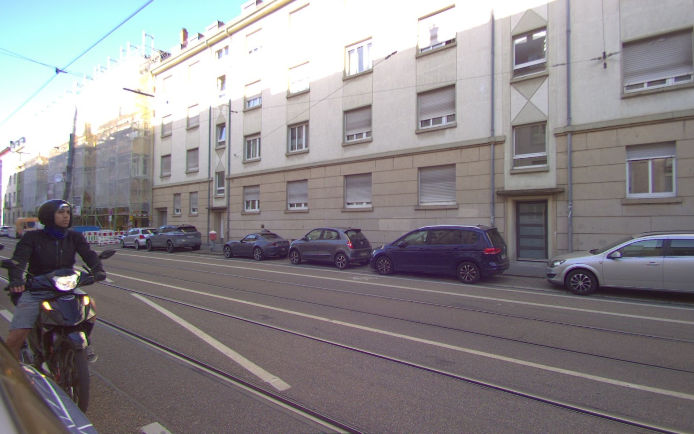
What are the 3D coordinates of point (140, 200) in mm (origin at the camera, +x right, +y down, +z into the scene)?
(-18250, -1358, 32667)

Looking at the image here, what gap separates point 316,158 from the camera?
19.4 meters

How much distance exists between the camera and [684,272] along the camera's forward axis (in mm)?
7564

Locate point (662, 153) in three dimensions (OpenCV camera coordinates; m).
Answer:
(9.68, -1.81, 10.90)

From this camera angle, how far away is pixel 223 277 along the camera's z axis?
34.7ft

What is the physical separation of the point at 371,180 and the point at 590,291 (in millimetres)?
10384

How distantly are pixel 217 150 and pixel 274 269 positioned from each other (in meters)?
15.2

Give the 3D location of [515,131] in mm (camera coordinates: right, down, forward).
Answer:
(6476, -3039, 13459)

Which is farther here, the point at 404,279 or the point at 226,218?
the point at 226,218

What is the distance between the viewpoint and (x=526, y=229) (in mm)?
13440

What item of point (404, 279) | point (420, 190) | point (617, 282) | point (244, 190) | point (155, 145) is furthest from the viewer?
point (155, 145)

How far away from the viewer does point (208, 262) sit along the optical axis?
16.2 metres

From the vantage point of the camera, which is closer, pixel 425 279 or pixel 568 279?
pixel 568 279

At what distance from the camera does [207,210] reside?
2534 cm

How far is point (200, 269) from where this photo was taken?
12774mm

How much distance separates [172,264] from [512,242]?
13.2m

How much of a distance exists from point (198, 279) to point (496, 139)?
11.3 meters

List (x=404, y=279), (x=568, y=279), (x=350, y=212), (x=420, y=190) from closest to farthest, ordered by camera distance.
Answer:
1. (x=568, y=279)
2. (x=404, y=279)
3. (x=420, y=190)
4. (x=350, y=212)

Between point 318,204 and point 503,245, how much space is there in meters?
10.7

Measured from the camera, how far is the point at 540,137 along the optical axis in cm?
1548

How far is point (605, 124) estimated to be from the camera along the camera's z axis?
11.5 m

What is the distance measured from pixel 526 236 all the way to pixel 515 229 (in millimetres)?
501
